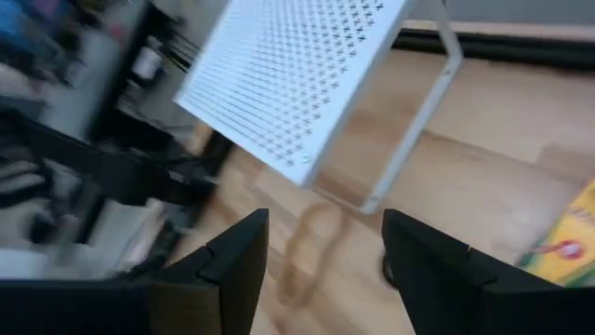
the yellow clip at [567, 245] sideways distance from gripper: Right: 20.0 centimetres.
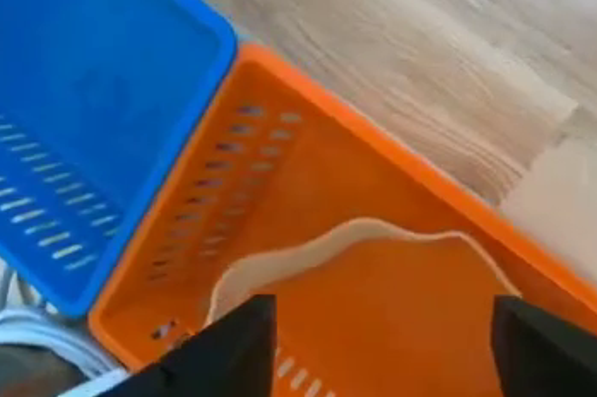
the blue basket at [9, 82] sideways distance from gripper: Left: 15.5 centimetres.
